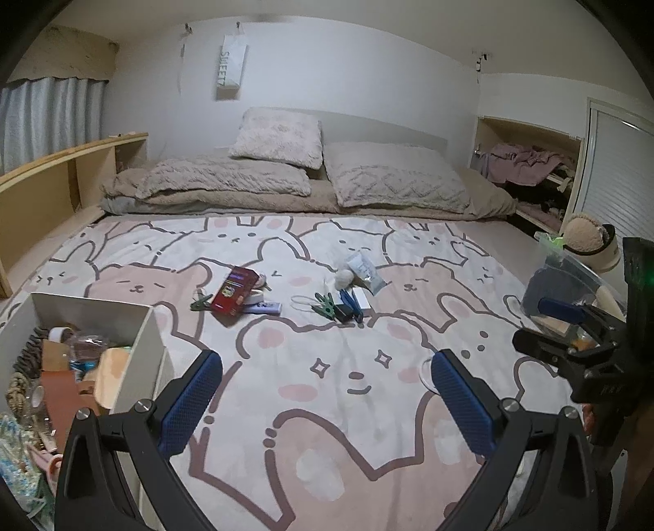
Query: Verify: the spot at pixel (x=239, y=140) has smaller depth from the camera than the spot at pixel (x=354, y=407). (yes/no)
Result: no
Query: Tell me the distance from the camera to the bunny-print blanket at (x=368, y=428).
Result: 25.9 cm, roughly.
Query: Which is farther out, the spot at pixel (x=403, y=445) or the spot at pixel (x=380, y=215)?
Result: The spot at pixel (x=380, y=215) is deeper.
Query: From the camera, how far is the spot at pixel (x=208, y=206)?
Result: Looks like 78.5 cm.
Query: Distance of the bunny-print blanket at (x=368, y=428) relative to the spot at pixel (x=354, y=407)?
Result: Somewhere around 3.4 cm.
